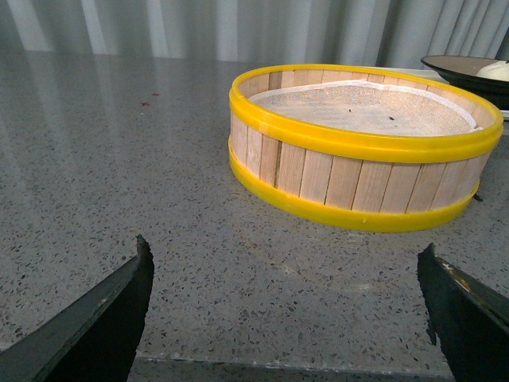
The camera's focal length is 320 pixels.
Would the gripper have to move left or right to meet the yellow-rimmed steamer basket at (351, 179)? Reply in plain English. Right, as far as I can tell.
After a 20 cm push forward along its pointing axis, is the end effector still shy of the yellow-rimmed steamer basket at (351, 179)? no
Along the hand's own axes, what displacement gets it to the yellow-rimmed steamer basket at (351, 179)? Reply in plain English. Go 5.2 cm right, 2.1 cm down and 10.0 cm forward.
